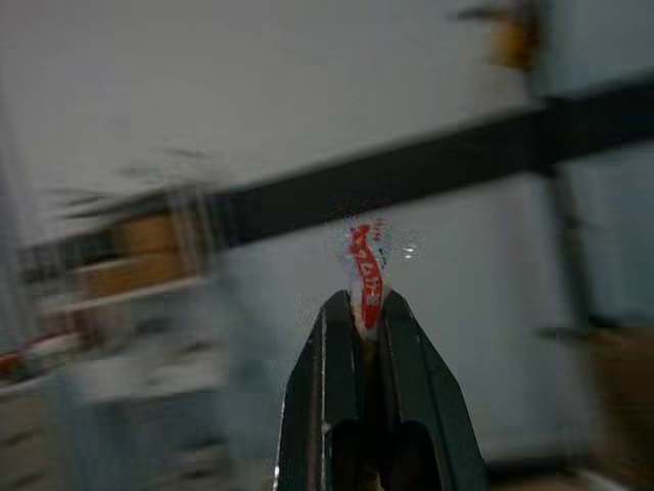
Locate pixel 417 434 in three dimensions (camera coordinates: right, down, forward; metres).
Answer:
(0.014, 0.031, 0.066)

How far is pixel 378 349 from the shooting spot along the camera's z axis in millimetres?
80

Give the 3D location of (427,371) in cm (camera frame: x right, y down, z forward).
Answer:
(1.7, 2.3, 7.2)

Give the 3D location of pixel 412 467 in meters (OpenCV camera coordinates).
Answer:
(0.014, 0.037, 0.067)

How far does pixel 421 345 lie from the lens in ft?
0.251

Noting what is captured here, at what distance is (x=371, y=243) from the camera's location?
102mm

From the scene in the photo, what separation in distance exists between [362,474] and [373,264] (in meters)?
0.043

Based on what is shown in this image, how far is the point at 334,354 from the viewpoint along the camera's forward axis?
0.243 ft

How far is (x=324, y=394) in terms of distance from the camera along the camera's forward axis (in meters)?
0.068

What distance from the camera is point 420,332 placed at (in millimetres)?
79

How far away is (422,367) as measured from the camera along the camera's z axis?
7.2 centimetres

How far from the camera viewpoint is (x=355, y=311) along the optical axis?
0.086 metres

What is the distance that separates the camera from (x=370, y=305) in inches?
3.39

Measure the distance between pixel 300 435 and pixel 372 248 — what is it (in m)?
0.049
